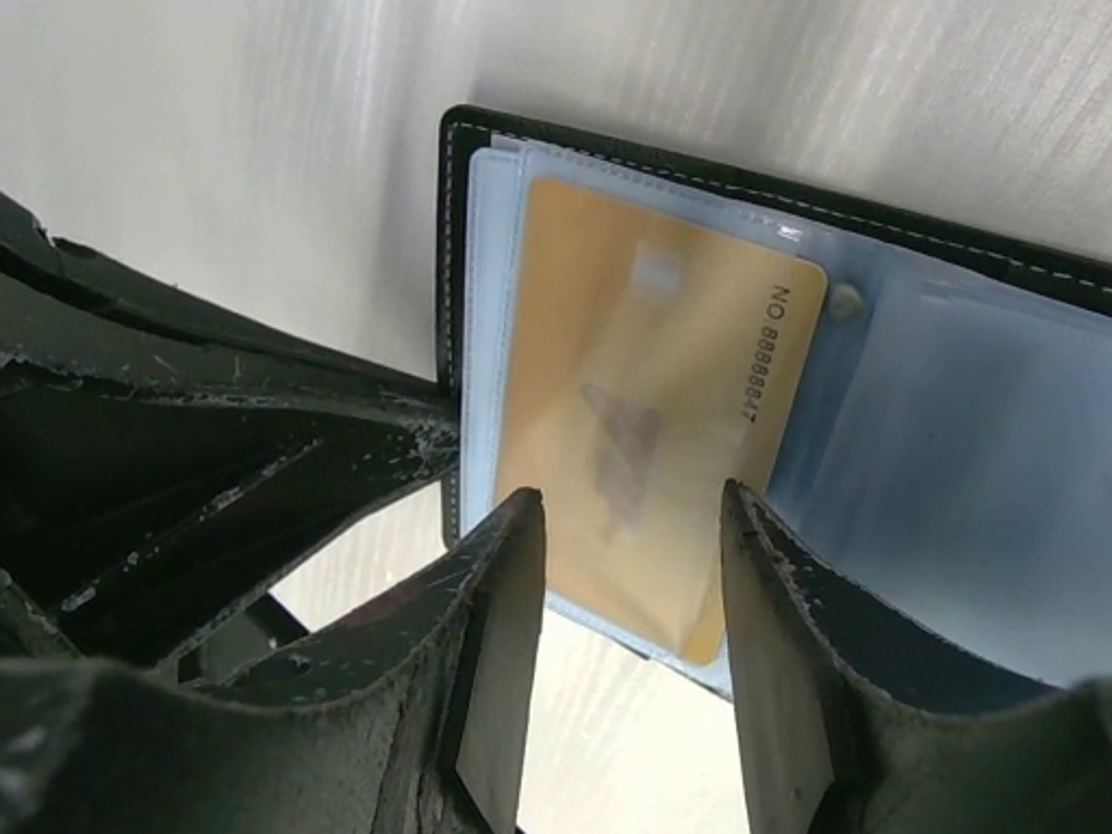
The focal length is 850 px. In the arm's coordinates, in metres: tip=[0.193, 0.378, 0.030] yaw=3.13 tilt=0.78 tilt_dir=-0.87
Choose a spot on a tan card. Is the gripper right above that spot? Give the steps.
Tan card: pixel (646, 426)
Where the gripper would land: (667, 482)
Error right in the image ≈ -0.004 m
Error up in the image ≈ 0.010 m
Image right, in the arm's axes = (cos(yaw), sin(yaw)) = (cos(3.13), sin(3.13)) = (-1.000, 0.012)
Image up, in the arm's axes = (-sin(yaw), cos(yaw)) = (-0.012, -1.000)
Move = error right * image right + error up * image up = -0.004 * (-1.000, 0.012) + 0.010 * (-0.012, -1.000) = (0.004, -0.010) m
Goal = tip + move = (0.193, 0.378) + (0.004, -0.010) = (0.197, 0.368) m
Distance to move = sqrt(0.004^2 + (-0.010)^2) = 0.011 m
Lined up (within 0.02 m)? 0.011 < 0.02, so yes
